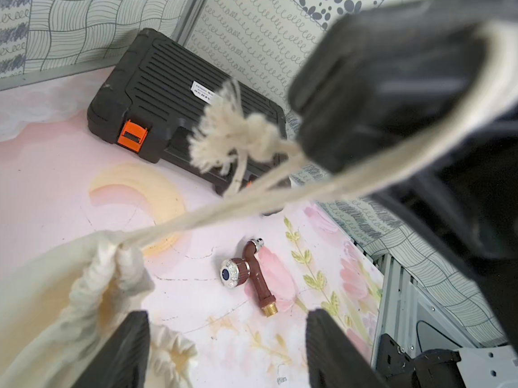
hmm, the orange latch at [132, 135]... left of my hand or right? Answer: Going by the photo, left.
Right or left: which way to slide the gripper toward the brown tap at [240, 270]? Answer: The answer is right.
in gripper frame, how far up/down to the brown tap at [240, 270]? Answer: The gripper's vertical error to the brown tap at [240, 270], expressed in its own frame, is 10.1 inches down.
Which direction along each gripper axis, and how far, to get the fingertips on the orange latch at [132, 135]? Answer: Move the gripper 5.9 inches to the left, 4.0 inches down and 14.9 inches forward.
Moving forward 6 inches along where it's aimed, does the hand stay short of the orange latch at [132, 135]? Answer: Yes.
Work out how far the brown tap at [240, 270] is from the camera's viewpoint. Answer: It's 17.7 inches away.
